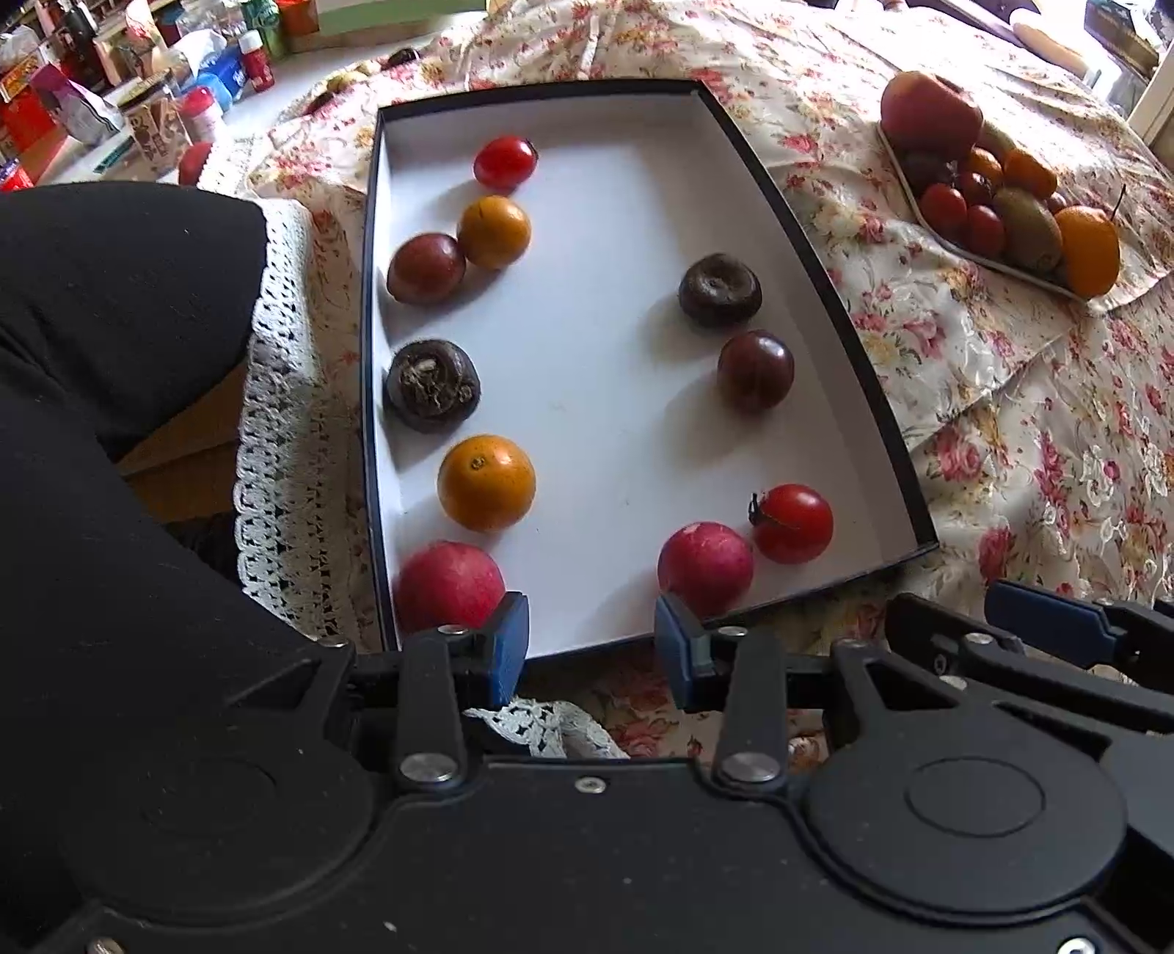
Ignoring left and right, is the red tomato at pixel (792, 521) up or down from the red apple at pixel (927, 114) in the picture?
down
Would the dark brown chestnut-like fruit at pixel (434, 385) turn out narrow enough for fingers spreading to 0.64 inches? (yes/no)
no
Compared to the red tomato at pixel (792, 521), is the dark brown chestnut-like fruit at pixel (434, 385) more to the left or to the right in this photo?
left
